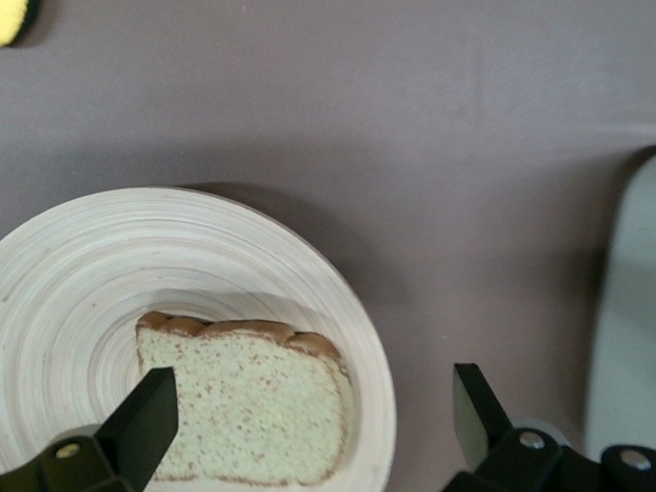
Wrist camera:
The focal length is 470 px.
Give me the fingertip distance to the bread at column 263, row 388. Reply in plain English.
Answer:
Around 14.1 centimeters, I'd say.
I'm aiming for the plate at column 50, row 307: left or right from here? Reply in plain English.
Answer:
The plate at column 50, row 307? left.
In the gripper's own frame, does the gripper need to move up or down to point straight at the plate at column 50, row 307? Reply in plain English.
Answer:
To aim directly at the plate at column 50, row 307, the end effector must shift, in its own frame, down.
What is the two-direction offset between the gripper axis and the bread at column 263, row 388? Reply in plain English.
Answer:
It's 3.9 centimeters to the left and 6.8 centimeters down in the gripper's frame.
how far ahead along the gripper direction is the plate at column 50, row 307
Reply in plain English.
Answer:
Approx. 13.0 centimeters.
